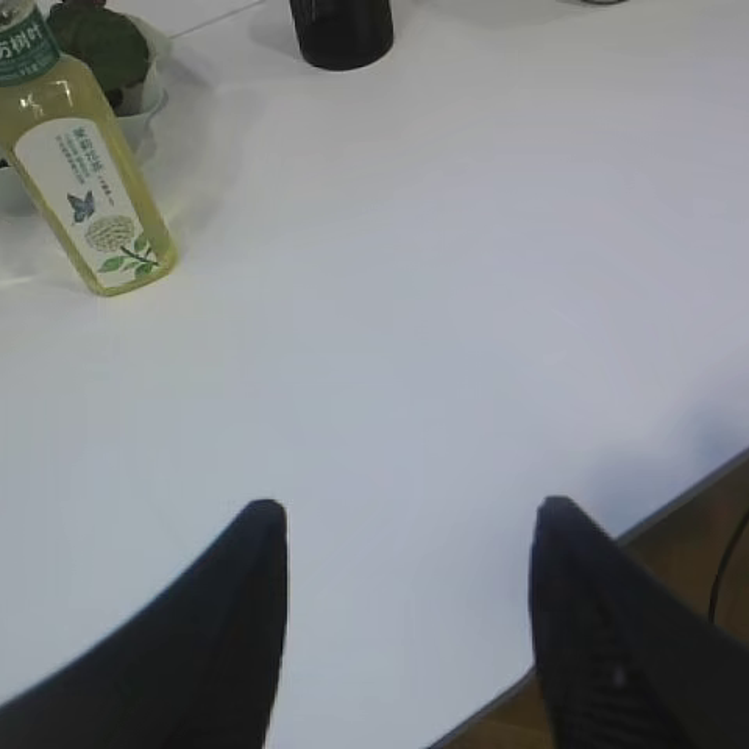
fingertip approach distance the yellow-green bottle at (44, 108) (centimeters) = 31.1
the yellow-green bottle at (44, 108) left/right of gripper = left
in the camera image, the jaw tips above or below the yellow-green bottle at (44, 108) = below
